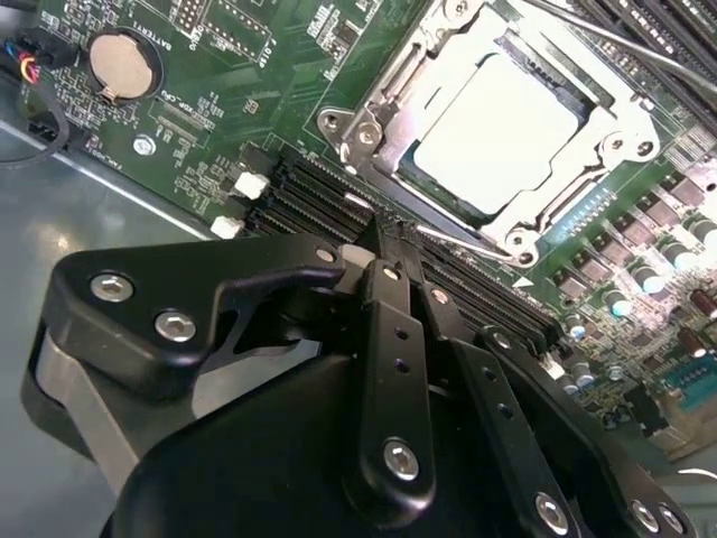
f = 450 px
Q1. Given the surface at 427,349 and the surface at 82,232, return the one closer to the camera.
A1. The surface at 427,349.

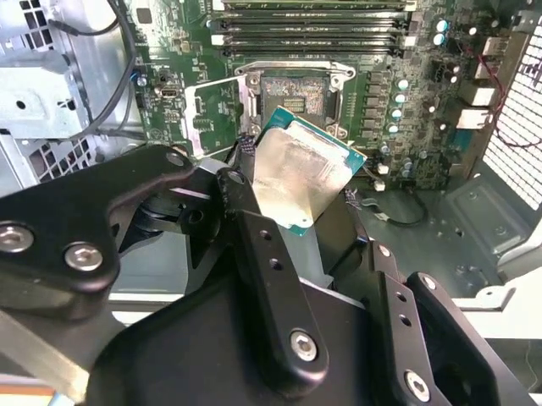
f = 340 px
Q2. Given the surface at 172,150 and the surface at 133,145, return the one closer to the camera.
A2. The surface at 172,150.

